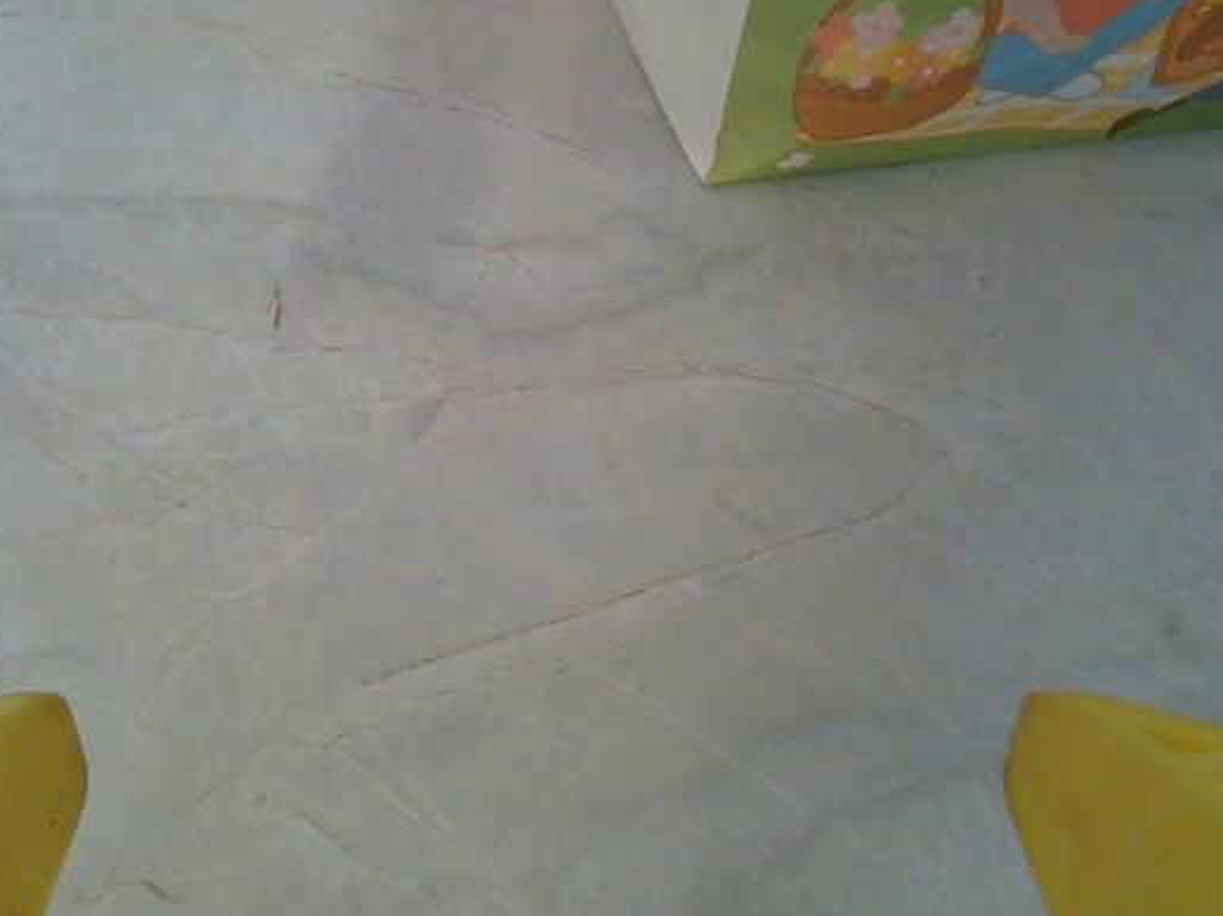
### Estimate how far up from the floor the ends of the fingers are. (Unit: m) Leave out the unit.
0.053

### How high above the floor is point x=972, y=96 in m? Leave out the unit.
0.025

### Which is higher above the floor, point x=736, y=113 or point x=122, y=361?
point x=736, y=113

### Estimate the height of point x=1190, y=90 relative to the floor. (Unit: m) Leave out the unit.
0.020

